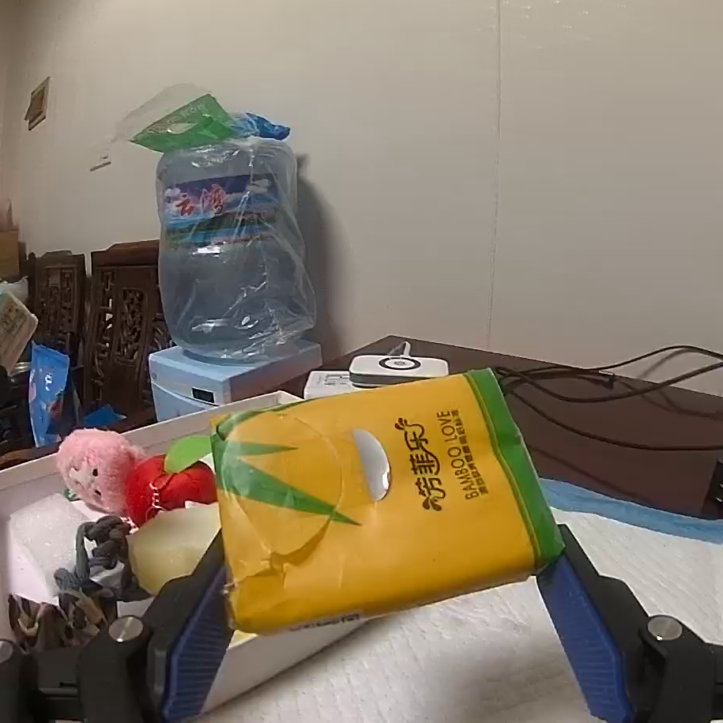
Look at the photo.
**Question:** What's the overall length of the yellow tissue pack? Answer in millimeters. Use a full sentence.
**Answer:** Taking its longest dimension, the yellow tissue pack measures about 71mm.

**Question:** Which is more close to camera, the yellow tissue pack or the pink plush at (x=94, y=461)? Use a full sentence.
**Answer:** Weighing the yellow tissue pack against the pink plush at (x=94, y=461) for camera distance, the nearer is the yellow tissue pack.

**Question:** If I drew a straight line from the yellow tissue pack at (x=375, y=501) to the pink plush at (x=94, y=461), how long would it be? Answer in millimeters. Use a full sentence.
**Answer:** Measured in 3D, the distance from the yellow tissue pack at (x=375, y=501) to the pink plush at (x=94, y=461) is 288mm.

